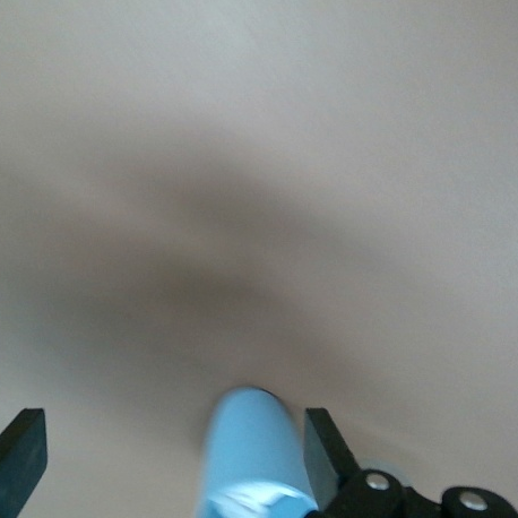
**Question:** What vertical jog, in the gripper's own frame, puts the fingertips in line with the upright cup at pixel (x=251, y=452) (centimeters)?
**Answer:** Down by 7.1 cm.

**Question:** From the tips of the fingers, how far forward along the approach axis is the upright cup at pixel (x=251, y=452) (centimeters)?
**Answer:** Roughly 10.0 cm.

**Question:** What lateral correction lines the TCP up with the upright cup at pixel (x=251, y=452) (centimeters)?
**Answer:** Right by 4.0 cm.

